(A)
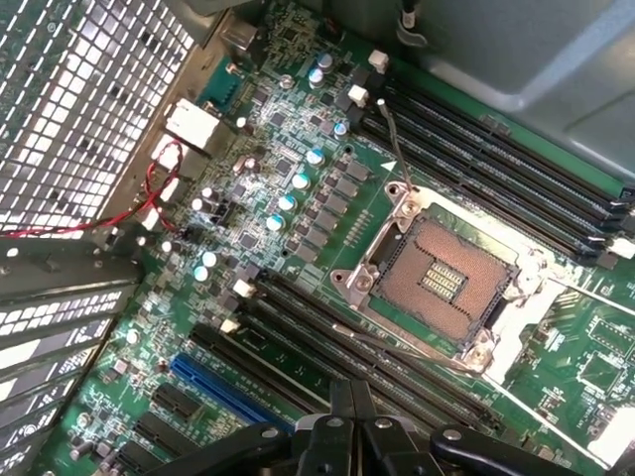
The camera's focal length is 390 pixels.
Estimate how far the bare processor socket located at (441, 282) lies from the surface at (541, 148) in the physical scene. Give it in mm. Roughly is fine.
87

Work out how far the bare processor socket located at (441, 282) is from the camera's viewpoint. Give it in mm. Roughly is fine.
207

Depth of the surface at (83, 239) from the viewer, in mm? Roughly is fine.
192

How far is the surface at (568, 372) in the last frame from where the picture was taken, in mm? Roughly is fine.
200

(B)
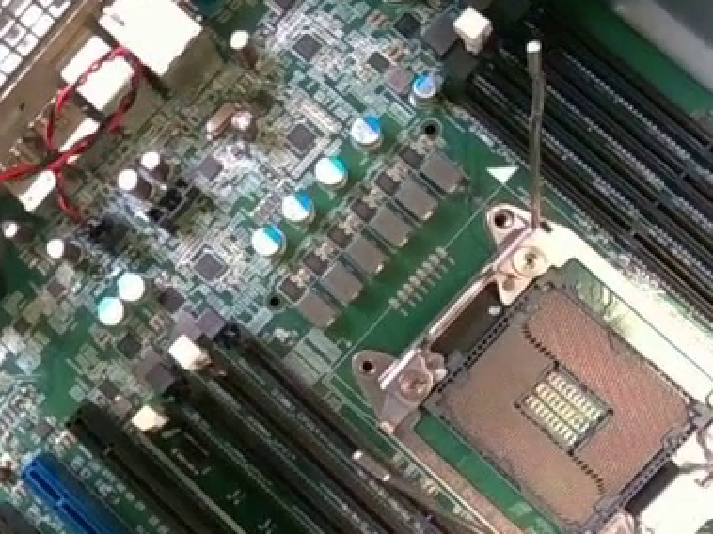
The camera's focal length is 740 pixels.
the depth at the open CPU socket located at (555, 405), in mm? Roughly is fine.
210

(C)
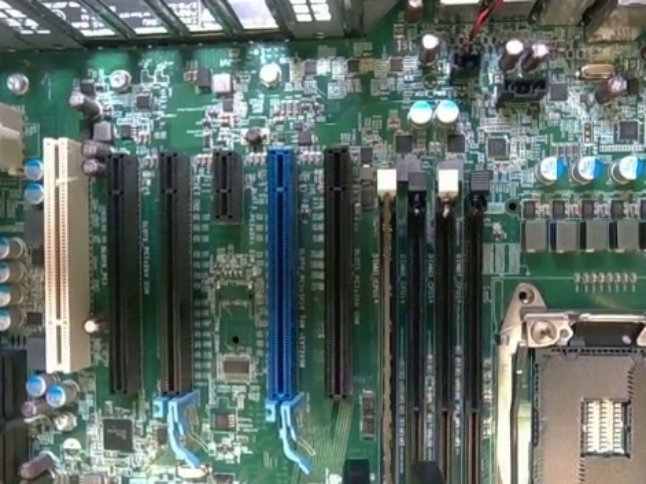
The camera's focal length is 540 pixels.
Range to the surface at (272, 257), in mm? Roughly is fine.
197

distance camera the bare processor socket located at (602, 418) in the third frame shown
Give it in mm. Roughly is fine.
185

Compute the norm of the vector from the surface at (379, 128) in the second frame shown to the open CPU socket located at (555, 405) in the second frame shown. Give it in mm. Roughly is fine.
91

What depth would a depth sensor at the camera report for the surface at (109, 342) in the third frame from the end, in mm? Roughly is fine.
228

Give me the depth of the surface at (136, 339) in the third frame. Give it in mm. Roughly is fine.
207

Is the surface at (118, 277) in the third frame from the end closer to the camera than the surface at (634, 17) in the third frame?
No.

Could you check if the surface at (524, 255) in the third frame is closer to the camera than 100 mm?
No.

